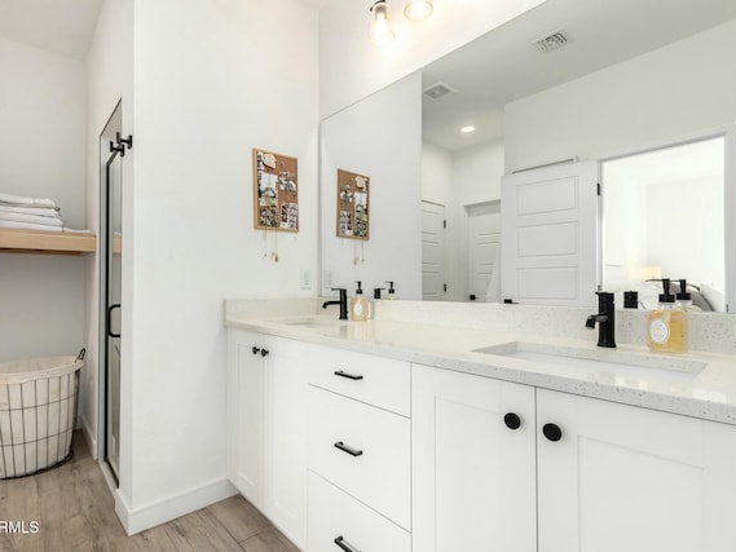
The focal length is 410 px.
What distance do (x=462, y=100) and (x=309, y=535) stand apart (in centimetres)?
181

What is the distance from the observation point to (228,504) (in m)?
1.96

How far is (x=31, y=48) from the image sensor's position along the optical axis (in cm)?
281

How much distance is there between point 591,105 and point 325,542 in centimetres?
170

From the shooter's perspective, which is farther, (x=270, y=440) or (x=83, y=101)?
(x=83, y=101)

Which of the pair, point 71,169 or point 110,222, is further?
point 71,169

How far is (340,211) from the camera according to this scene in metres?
2.33

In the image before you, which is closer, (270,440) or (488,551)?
(488,551)

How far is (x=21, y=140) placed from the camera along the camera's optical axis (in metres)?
2.78

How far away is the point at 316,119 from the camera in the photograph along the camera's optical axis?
7.94 feet

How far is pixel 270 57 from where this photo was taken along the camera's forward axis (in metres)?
2.22

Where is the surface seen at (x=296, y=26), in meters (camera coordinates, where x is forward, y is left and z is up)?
(2.34, 0.41, 1.43)

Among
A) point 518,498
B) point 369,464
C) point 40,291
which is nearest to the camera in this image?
point 518,498

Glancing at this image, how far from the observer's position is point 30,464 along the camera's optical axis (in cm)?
224

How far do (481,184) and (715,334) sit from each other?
2.95 feet

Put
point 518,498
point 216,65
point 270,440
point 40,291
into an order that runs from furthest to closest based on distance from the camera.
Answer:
point 40,291
point 216,65
point 270,440
point 518,498

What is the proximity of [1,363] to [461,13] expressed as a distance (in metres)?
3.21

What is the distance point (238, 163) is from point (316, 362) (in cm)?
116

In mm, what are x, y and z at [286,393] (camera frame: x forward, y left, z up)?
(1592, 318, -458)

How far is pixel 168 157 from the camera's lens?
184cm

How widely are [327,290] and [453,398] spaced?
1.43m

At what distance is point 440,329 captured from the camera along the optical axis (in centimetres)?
173

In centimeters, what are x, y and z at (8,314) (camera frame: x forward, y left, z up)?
(273, 243, -26)
